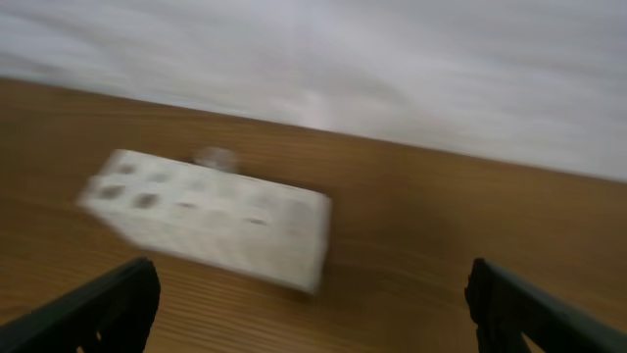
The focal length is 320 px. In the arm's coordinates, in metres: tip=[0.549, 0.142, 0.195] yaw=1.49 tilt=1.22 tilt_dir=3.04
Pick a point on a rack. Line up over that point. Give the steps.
Rack: pixel (212, 218)
Spot straight below the gripper: below the picture
Gap right in the picture ≈ -0.081 m
Gap up in the picture ≈ 0.079 m
Picture right, in the arm's axes = (cos(yaw), sin(yaw)) = (cos(1.49), sin(1.49)) = (0.081, 0.997)
Picture up, in the arm's axes = (-sin(yaw), cos(yaw)) = (-0.997, 0.081)
Move = gap right × picture right + gap up × picture up = -0.081 × (0.081, 0.997) + 0.079 × (-0.997, 0.081) = (-0.085, -0.074) m
New position = tip + move = (0.549, 0.142) + (-0.085, -0.074) = (0.464, 0.068) m
Length of the move = √((-0.085)² + (-0.074)²) = 0.113 m
Lined up before the move (within 0.02 m)? 0.113 ≥ 0.02, so no
